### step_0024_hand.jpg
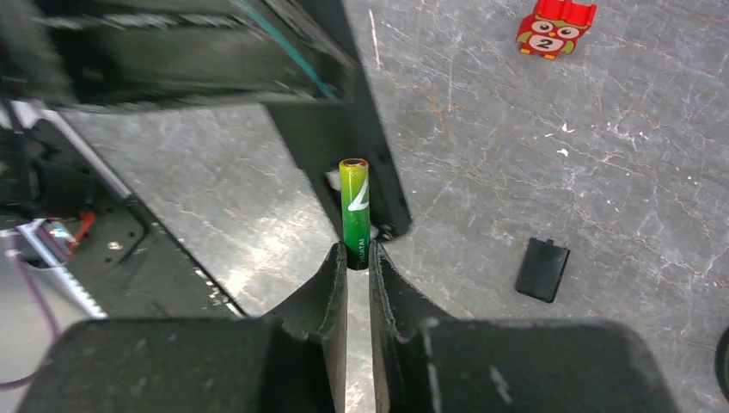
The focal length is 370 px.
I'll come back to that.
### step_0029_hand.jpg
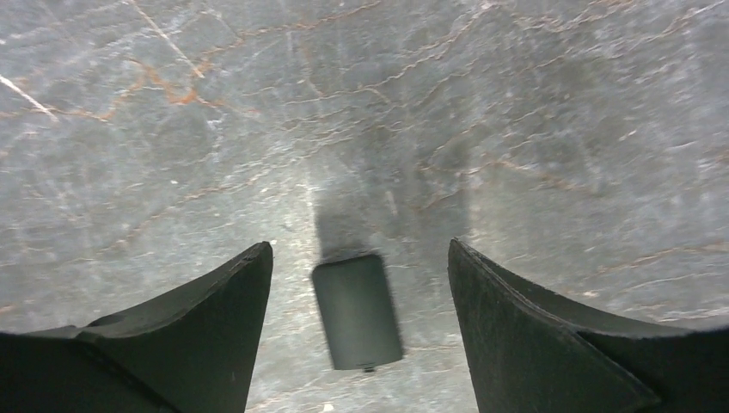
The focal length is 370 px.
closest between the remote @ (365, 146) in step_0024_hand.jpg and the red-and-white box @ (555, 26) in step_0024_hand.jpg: remote
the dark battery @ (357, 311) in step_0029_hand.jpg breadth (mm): 39
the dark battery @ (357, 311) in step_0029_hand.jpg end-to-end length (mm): 60
